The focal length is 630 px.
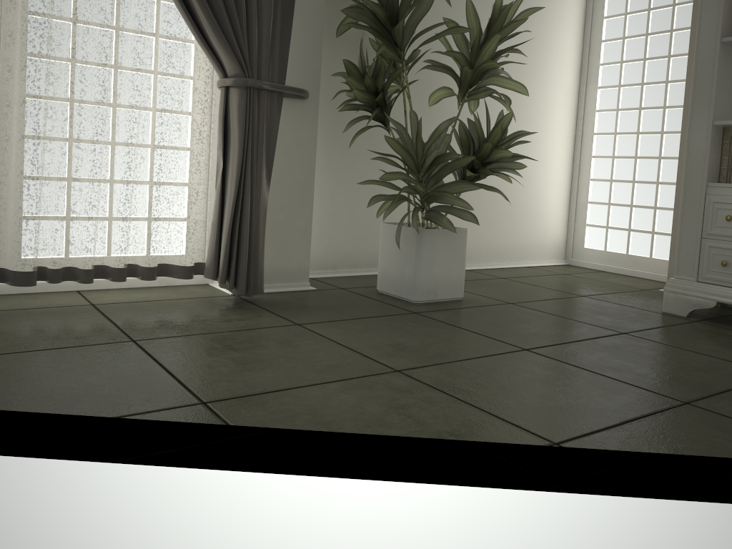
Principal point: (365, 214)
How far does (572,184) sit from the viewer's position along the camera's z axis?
479 cm

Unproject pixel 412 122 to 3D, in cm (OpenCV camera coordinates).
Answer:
(21, -42, 289)

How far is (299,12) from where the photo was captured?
3.01m

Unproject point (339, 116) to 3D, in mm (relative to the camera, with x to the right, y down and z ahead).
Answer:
(-147, -555, 3550)

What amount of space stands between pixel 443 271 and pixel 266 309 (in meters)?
0.89

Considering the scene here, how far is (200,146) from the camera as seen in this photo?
2676 millimetres

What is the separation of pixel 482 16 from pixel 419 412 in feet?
10.4

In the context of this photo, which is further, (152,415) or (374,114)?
(374,114)

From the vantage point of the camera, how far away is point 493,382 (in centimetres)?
187

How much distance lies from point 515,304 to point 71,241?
201cm

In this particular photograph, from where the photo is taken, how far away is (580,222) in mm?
4756

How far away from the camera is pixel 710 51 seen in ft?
9.86

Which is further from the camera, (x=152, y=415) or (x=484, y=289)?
(x=484, y=289)

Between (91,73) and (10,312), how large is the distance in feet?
3.11

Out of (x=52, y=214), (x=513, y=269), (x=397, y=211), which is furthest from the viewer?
(x=513, y=269)

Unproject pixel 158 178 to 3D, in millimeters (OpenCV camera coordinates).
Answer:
(-851, -150, 2586)

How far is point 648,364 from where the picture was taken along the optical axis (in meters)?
2.17

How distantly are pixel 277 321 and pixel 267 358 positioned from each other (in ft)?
1.62

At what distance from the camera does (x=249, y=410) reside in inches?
60.4

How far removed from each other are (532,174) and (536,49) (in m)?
0.88

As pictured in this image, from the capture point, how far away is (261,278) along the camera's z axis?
2798 mm

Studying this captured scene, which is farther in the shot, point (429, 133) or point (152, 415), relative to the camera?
point (429, 133)

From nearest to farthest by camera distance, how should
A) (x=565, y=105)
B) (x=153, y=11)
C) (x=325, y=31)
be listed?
(x=153, y=11), (x=325, y=31), (x=565, y=105)
